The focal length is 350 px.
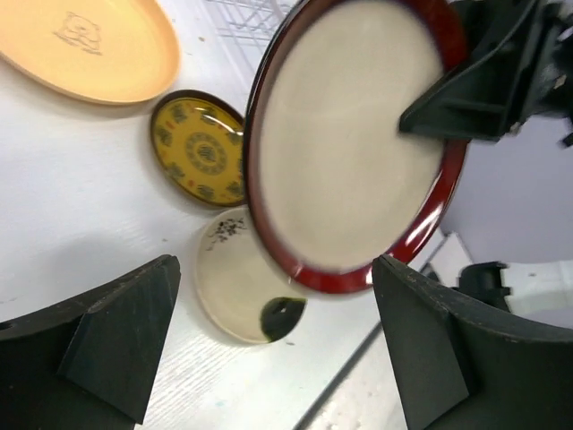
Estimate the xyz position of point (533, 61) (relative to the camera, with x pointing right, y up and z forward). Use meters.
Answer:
(0.170, 0.110, 0.241)

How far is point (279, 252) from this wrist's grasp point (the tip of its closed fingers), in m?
0.06

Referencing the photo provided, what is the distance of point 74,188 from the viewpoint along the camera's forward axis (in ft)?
1.00

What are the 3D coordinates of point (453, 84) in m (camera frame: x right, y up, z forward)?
(0.112, 0.092, 0.236)

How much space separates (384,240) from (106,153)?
270 mm

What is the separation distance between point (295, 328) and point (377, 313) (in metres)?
0.17

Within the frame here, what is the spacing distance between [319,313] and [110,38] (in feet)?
1.31

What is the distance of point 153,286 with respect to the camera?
123 mm

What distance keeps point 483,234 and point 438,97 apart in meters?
0.67

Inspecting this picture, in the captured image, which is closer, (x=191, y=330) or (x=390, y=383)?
(x=191, y=330)

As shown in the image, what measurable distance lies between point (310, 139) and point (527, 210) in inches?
28.29

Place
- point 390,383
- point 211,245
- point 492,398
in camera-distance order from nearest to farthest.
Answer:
point 492,398, point 211,245, point 390,383

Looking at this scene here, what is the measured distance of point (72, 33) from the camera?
0.35m

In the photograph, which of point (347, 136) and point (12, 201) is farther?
point (12, 201)

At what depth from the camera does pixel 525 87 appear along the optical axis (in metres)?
0.25

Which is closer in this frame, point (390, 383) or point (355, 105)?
point (355, 105)

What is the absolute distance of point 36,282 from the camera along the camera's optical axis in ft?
0.86

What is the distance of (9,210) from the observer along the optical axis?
0.27 metres

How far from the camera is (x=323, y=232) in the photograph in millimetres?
231

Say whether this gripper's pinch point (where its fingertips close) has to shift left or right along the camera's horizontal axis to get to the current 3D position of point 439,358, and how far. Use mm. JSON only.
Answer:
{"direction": "right", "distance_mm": 42}

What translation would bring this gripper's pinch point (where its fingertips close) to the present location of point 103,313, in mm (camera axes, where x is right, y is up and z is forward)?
(-42, -8, -59)

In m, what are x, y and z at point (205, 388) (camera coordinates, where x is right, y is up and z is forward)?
(-0.077, -0.154, 0.319)

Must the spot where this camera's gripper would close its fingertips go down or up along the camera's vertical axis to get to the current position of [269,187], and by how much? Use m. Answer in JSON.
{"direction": "up", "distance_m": 0.034}

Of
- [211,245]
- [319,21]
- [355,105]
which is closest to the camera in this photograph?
[319,21]

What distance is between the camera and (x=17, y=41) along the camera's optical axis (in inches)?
12.39

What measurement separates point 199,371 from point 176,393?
27 millimetres

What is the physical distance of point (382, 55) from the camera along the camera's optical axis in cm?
21.3
